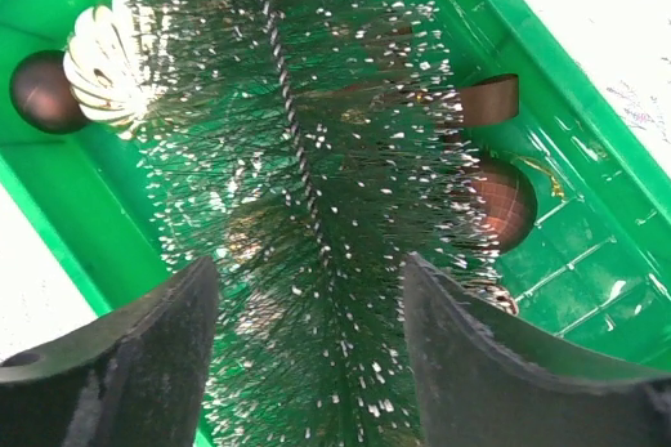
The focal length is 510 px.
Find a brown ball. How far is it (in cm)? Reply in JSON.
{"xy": [44, 101], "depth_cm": 27.1}
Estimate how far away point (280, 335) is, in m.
0.18
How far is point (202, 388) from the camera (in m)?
0.12
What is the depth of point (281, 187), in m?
0.18
